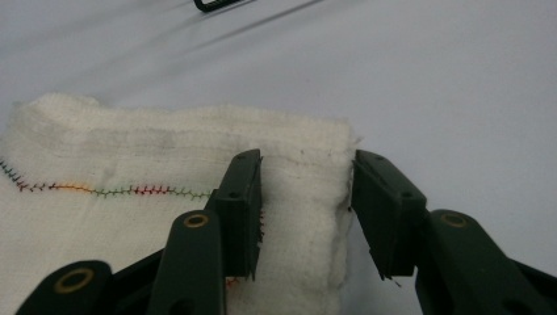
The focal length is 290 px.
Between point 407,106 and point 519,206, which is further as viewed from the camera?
point 407,106

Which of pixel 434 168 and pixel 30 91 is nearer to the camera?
pixel 434 168

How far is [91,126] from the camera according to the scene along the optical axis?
0.115m

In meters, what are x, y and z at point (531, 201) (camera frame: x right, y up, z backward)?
(0.101, -0.018, -0.114)

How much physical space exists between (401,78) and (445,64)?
0.99 inches

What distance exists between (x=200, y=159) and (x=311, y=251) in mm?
52

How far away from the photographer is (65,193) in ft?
0.336

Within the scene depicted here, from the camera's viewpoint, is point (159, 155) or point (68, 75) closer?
point (159, 155)

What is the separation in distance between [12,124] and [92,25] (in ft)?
0.277

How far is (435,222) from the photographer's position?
6.4 centimetres

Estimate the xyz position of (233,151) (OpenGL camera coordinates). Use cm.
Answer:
(-1.7, 0.2, -10.6)

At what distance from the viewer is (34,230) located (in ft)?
0.322

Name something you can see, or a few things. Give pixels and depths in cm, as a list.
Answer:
- folded white cloth (145, 217): 9.9 cm

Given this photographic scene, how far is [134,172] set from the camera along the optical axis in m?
0.105

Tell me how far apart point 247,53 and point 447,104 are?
4.10 inches

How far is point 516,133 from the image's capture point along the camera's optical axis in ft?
0.416

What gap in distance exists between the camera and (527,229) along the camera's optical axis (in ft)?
0.358

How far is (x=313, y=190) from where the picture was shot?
0.096 metres
